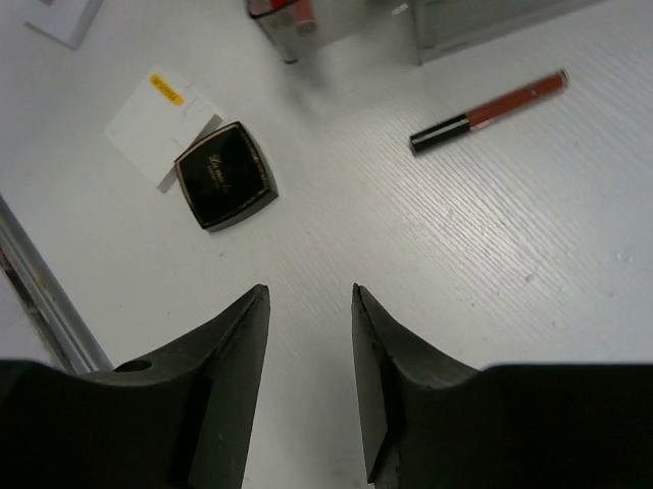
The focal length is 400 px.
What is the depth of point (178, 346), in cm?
8.8
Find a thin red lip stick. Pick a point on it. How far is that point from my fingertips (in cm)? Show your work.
Where the fingertips would meet: pixel (309, 295), depth ~ 14.9 cm
Thin red lip stick: pixel (549, 86), depth ~ 25.4 cm
Forward = object depth - fingertip depth = 25.4 - 14.9 = 10.5 cm
Right of the fingertips ~ 15.0 cm
Down from the fingertips ~ -12.3 cm
Total distance = sqrt(forward**2 + right**2 + down**2) = sqrt(10.5**2 + 15.0**2 + (-12.3)**2) = 22.1 cm
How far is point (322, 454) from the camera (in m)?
0.278
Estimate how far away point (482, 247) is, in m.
0.263
